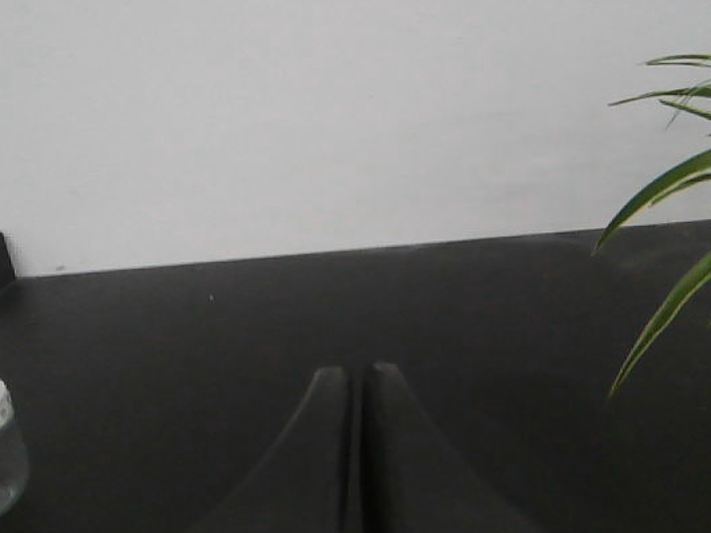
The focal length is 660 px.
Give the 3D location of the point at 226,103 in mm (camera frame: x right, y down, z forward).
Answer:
(-155, -197, 800)

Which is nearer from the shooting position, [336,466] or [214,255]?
[336,466]

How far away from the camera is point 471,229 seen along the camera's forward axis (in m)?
0.88

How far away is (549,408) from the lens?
48.2 cm

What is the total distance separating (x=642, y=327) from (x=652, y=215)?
1.105 ft

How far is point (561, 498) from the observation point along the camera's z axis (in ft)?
1.32

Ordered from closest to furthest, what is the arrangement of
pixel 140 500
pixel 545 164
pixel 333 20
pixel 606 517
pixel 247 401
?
pixel 606 517 → pixel 140 500 → pixel 247 401 → pixel 333 20 → pixel 545 164

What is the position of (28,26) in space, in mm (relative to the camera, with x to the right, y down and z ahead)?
(-371, -274, 759)

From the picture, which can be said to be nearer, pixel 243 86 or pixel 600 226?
pixel 243 86

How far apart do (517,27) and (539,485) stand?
56.5cm

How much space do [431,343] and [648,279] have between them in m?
0.27

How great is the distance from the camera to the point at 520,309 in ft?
2.05

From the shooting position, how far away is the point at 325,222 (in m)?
0.86

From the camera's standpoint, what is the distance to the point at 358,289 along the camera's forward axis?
27.06 inches

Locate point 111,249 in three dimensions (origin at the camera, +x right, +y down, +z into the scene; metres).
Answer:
(-0.315, -0.023, 0.868)

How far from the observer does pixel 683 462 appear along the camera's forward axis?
0.43m

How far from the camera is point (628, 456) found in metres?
0.44

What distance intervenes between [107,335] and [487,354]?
1.148ft

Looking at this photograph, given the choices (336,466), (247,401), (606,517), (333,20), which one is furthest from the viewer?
(333,20)

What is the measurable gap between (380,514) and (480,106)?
78.6cm

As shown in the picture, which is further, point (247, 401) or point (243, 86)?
point (243, 86)

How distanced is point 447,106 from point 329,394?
0.75 m

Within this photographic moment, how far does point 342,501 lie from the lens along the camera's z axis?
78mm
